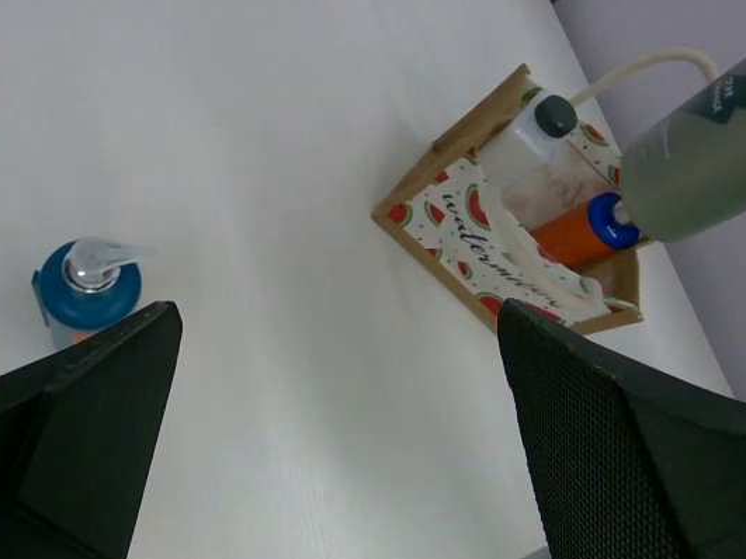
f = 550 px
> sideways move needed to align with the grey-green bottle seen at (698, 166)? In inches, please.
9.2 in right or so.
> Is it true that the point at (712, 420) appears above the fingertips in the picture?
No.
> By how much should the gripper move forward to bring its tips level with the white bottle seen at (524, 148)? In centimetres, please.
28.0 cm or so.
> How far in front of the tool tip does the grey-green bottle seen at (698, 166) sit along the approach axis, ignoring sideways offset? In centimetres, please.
18.3 cm in the pointing direction.
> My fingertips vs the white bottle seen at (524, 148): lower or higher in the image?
The fingertips are lower in the image.
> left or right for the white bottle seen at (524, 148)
The answer is right.
